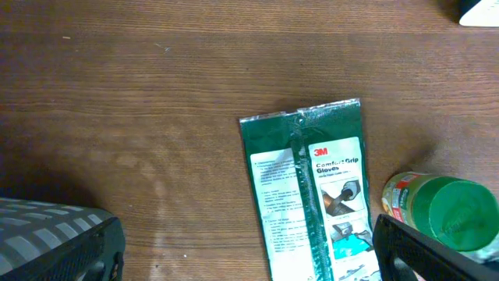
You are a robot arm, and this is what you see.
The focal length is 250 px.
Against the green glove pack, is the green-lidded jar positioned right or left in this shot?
right
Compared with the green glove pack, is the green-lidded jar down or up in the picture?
down
